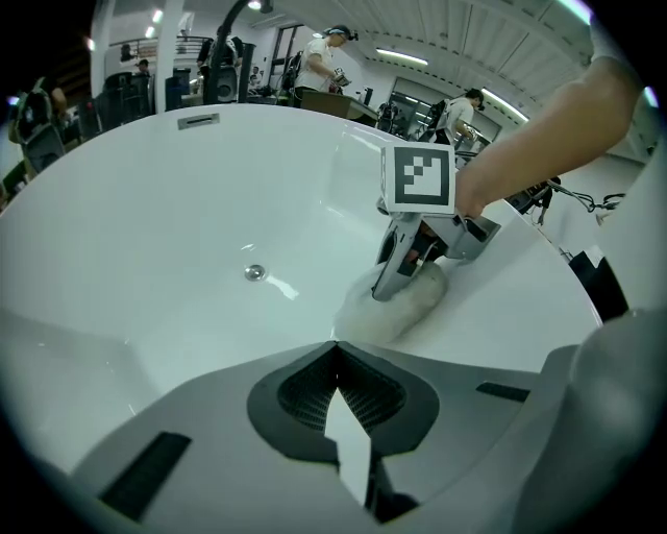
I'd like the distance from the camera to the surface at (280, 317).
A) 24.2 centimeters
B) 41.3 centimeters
B) 41.3 centimeters
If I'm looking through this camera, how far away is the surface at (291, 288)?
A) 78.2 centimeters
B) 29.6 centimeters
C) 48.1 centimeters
C) 48.1 centimeters
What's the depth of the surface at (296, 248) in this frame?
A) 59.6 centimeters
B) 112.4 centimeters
A) 59.6 centimeters
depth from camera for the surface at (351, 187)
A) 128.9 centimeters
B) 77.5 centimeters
B) 77.5 centimeters
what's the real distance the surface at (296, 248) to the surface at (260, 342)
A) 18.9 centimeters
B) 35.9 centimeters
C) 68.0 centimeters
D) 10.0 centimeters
B) 35.9 centimeters
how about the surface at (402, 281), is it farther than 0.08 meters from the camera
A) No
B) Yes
B) Yes
